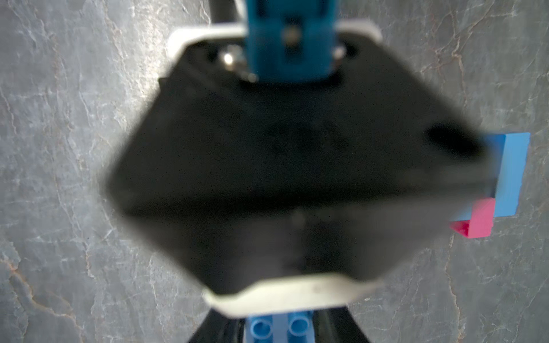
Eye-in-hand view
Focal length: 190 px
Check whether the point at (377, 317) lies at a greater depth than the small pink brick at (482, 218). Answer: Yep
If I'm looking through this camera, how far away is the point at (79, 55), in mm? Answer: It's 142 millimeters away.
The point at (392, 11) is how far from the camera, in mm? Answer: Its depth is about 143 millimeters.
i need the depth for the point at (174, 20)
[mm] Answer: Depth: 139 millimeters.
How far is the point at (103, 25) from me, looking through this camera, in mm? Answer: I'd estimate 139 millimeters.
